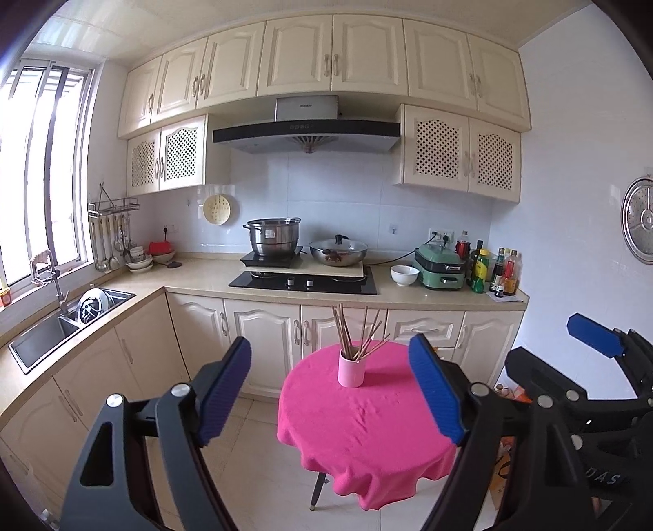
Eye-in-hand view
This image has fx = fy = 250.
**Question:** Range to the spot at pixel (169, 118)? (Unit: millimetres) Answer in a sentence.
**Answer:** I'd say 1052mm.

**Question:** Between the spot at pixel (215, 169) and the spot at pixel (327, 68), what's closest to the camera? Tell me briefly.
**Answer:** The spot at pixel (327, 68), by the look of it.

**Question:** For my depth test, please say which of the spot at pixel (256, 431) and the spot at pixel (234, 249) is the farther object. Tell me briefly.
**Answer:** Looks like the spot at pixel (234, 249).

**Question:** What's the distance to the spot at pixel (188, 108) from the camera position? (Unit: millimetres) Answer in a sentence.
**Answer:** That's 1016mm.

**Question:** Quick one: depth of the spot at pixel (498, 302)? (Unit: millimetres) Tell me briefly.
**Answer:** Looks like 1093mm.

